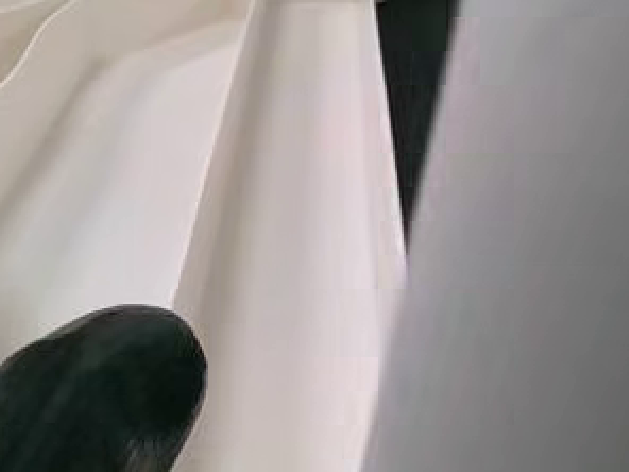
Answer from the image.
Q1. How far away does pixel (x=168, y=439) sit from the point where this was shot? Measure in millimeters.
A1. That's 89 mm.

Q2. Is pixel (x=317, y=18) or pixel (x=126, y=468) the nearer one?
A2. Pixel (x=126, y=468) is in front.

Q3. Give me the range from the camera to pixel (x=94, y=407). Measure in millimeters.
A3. It's roughly 78 mm from the lens.

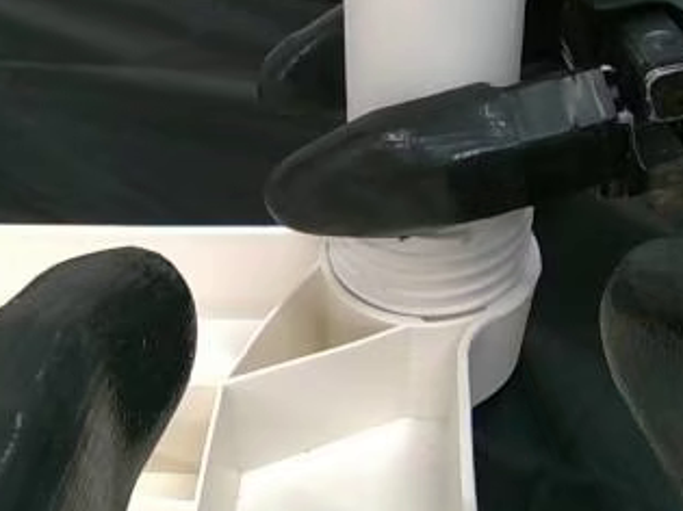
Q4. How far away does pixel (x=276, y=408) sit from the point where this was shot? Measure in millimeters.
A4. That's 214 mm.

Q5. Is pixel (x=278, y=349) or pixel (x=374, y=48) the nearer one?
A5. Pixel (x=374, y=48) is in front.

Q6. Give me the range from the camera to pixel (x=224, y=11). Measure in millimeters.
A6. It's roughly 429 mm from the lens.

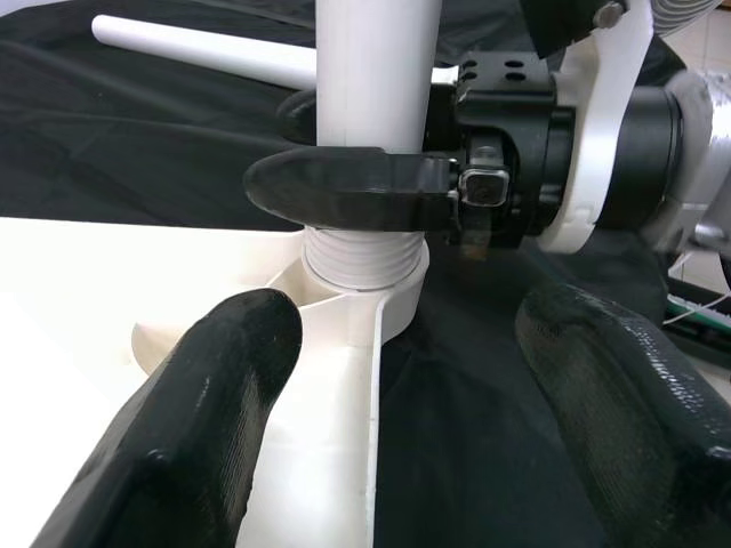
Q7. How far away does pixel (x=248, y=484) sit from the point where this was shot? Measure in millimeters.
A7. That's 74 mm.

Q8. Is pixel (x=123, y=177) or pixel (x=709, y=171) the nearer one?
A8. Pixel (x=709, y=171) is in front.

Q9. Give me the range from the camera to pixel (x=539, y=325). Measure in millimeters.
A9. It's roughly 91 mm from the lens.

